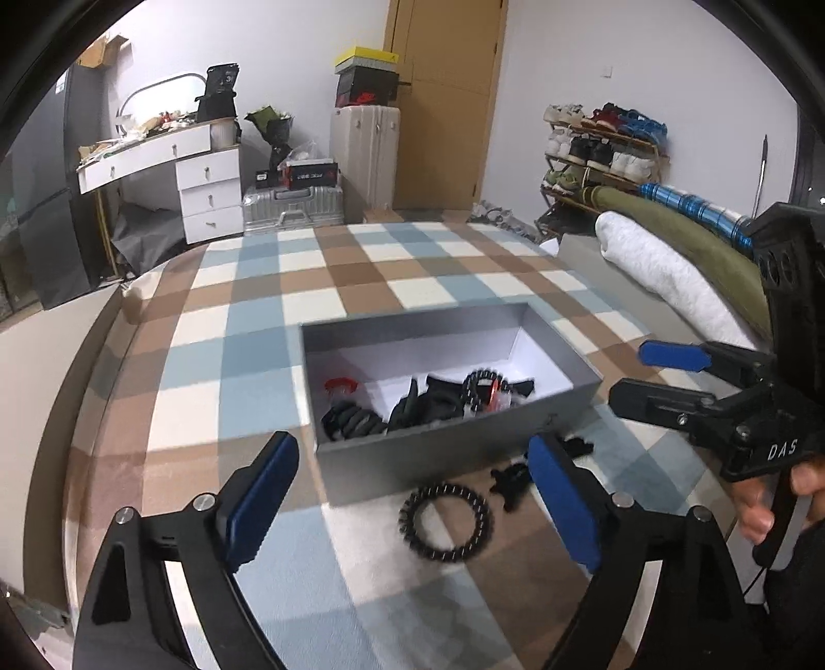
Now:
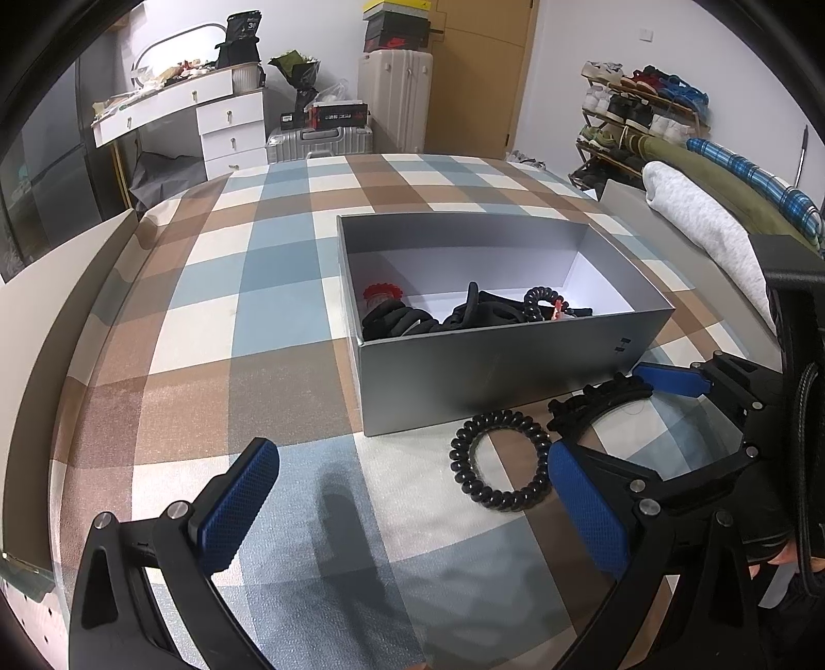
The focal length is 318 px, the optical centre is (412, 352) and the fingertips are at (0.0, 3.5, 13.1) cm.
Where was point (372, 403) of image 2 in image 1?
[331, 485]
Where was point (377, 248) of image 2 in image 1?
[335, 347]
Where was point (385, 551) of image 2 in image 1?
[350, 597]
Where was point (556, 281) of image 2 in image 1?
[501, 353]
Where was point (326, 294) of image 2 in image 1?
[294, 381]
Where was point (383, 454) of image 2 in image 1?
[344, 522]
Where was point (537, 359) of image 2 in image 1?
[475, 440]
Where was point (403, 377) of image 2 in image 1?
[355, 468]
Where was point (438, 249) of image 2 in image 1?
[390, 342]
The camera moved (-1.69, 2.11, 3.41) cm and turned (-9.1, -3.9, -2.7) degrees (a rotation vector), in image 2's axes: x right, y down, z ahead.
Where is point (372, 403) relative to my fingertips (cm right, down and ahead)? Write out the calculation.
In image 1: (331, 485)
Lens distortion: too large to triangulate
Depth by eye ≈ 12.5 cm
Right of the camera = (x − centre x) × depth ÷ focal length = (372 − 412) × 12.5 ÷ 318 = -1.6 cm
Down from the camera = (y − centre y) × depth ÷ focal length = (403 − 352) × 12.5 ÷ 318 = 2.0 cm
Offset = (right, down, depth) − fingertips = (-1.6, 2.0, 12.5) − (0.0, 3.5, 13.1) = (-1.6, -1.5, -0.6) cm
Is that point where the fingertips would close? maybe
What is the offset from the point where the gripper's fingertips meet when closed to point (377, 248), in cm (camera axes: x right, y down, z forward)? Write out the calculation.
In image 1: (335, 347)
Lens distortion: too large to triangulate
Depth by eye ≈ 17.6 cm
Right of the camera ≈ -2.0 cm
Down from the camera ≈ -6.0 cm
Offset = (right, down, depth) − fingertips = (-2.0, -6.0, 17.6) − (0.0, 3.5, 13.1) = (-2.0, -9.5, 4.5) cm
Is that point where the fingertips would close? no
